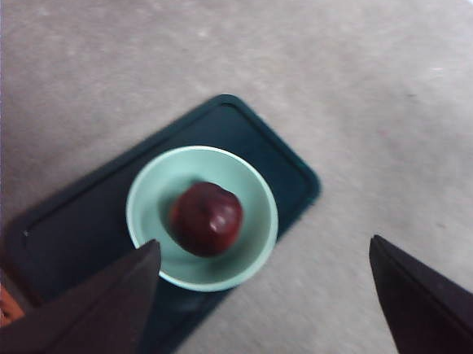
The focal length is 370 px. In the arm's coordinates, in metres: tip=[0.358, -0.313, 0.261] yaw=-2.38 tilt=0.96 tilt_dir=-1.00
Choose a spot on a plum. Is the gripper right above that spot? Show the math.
Plum: at (207, 219)
Going straight down, the gripper lands at: (196, 342)
Error right in the picture ≈ -0.006 m (measured parallel to the ground, though from here the point appears right of the landing spot)
Error up in the picture ≈ 0.082 m
Picture right, in the arm's axes = (cos(yaw), sin(yaw)) = (cos(-2.38), sin(-2.38)) = (-0.724, -0.690)
Picture up, in the arm's axes = (-sin(yaw), cos(yaw)) = (0.690, -0.724)
Move = error right * picture right + error up * picture up = -0.006 * (-0.724, -0.690) + 0.082 * (0.690, -0.724) = (0.061, -0.055) m
New position = tip + move = (0.358, -0.313) + (0.061, -0.055) = (0.419, -0.368) m
Distance to move = sqrt(0.061^2 + (-0.055)^2) = 0.082 m
Lined up (within 0.02 m)? 0.082 >= 0.02, so no
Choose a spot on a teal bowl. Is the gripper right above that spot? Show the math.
Teal bowl: at (252, 176)
Going straight down, the gripper lands at: (196, 342)
Error right in the picture ≈ 0.032 m
Error up in the picture ≈ 0.130 m
Picture right, in the arm's axes = (cos(yaw), sin(yaw)) = (cos(-2.38), sin(-2.38)) = (-0.724, -0.690)
Picture up, in the arm's axes = (-sin(yaw), cos(yaw)) = (0.690, -0.724)
Move = error right * picture right + error up * picture up = 0.032 * (-0.724, -0.690) + 0.130 * (0.690, -0.724) = (0.067, -0.116) m
New position = tip + move = (0.358, -0.313) + (0.067, -0.116) = (0.425, -0.429) m
Distance to move = sqrt(0.067^2 + (-0.116)^2) = 0.134 m
Lined up (within 0.02 m)? 0.134 >= 0.02, so no
